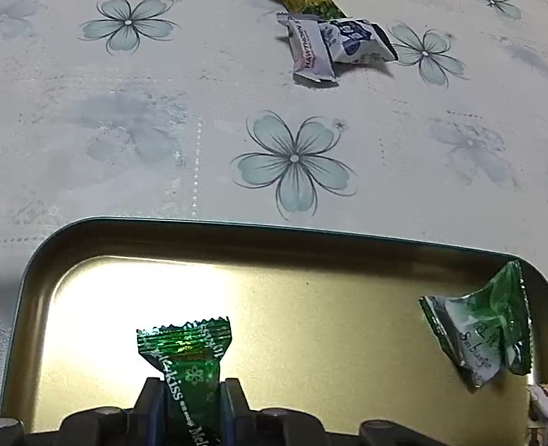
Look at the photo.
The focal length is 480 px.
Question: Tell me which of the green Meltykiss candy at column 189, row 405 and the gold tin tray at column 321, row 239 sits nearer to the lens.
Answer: green Meltykiss candy

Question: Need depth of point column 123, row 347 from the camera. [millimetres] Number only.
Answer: 233

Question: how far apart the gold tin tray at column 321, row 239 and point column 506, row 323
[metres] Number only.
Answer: 0.119

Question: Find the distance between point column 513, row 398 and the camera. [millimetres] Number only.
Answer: 258

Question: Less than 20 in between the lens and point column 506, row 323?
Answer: Yes.

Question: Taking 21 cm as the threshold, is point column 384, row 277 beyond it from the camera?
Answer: Yes.

